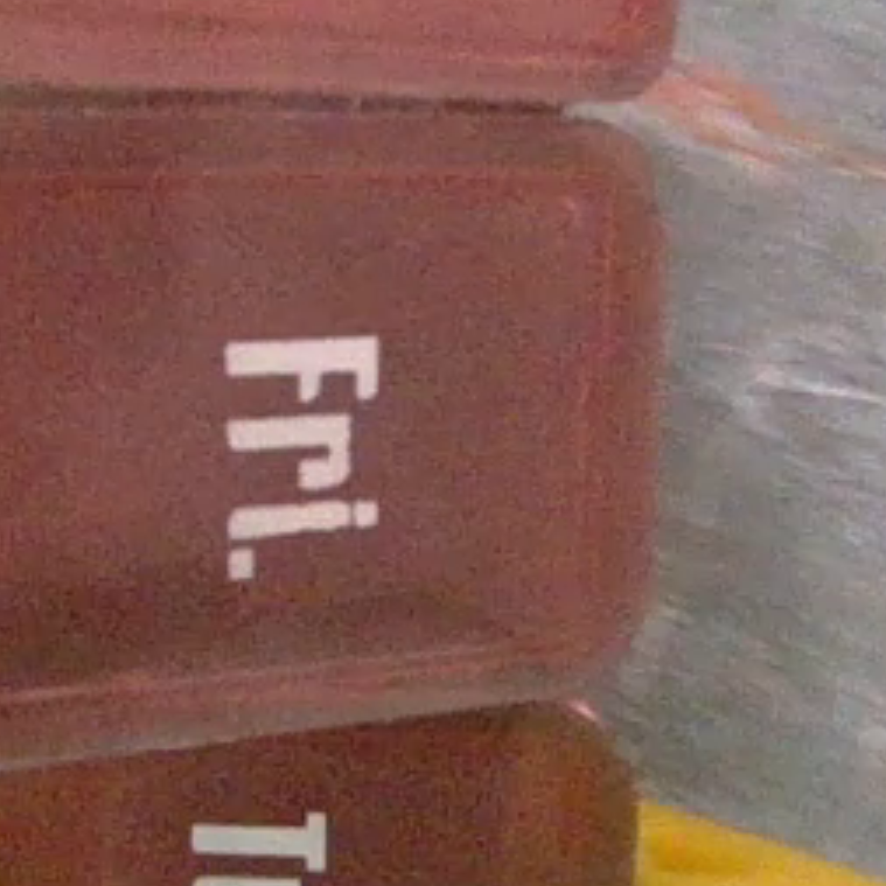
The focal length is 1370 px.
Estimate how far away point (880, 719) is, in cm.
10.9
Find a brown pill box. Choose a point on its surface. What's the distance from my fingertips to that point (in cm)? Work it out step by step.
Where the fingertips would meet: pixel (285, 860), depth ≈ 9.3 cm
Brown pill box: pixel (208, 425), depth ≈ 6.8 cm
Forward = object depth - fingertip depth = 6.8 - 9.3 = -2.5 cm
Right of the fingertips ≈ -0.4 cm
Down from the fingertips ≈ -3.1 cm
Distance = √(forward² + right² + down²) = √((-2.5)² + (-0.4)² + (-3.1)²) = 4.0 cm
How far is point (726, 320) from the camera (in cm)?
10.9
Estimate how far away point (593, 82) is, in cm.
6.6
